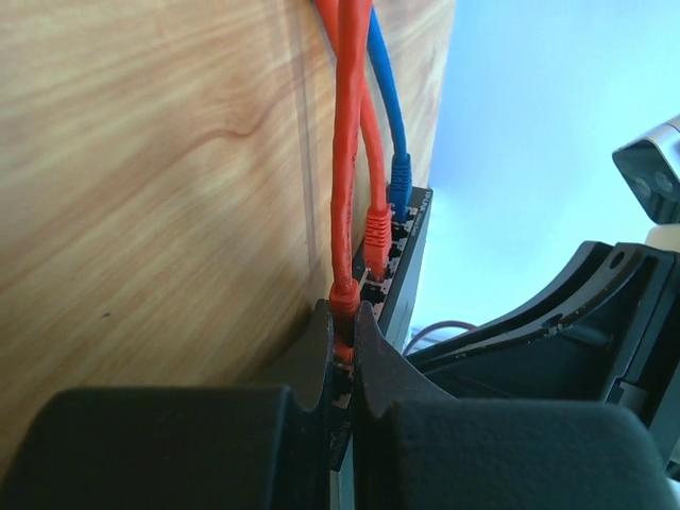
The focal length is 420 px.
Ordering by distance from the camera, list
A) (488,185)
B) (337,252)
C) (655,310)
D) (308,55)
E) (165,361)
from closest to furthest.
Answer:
1. (165,361)
2. (308,55)
3. (337,252)
4. (655,310)
5. (488,185)

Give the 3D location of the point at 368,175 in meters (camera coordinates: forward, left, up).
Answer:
(0.182, -0.009, 0.036)

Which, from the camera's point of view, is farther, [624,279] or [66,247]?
[624,279]

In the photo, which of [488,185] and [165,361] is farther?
[488,185]

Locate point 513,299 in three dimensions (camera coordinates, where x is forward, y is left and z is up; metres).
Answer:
(0.660, -0.266, -0.065)

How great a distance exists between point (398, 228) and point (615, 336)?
0.327ft

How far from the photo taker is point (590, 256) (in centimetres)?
18.6

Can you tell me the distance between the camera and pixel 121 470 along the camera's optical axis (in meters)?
0.03

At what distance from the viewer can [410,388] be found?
7.9 centimetres

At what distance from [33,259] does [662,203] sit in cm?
22.3

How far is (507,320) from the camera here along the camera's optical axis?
19.3 centimetres

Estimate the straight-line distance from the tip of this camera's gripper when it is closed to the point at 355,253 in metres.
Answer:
0.04

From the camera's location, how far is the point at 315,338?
4.32 inches

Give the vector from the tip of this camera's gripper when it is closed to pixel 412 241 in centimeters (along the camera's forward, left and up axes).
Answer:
(5.1, -3.3, 2.8)

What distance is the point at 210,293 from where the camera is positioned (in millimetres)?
80

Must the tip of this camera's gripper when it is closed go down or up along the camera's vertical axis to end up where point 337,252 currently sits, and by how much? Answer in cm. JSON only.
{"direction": "up", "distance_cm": 2.2}

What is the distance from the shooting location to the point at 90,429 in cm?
3.1

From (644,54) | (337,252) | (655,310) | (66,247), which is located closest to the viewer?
(66,247)

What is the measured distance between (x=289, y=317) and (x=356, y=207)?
6.6cm

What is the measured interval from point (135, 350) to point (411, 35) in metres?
0.20

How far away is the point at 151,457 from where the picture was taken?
3.0cm

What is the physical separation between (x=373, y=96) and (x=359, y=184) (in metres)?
0.04

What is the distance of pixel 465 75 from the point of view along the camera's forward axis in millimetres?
447

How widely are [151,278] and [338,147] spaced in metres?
0.05

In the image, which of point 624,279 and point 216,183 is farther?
point 624,279

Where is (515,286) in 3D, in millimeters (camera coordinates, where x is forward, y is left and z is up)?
(640, -261, -44)

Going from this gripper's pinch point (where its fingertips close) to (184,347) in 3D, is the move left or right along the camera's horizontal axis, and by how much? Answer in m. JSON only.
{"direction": "left", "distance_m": 0.029}
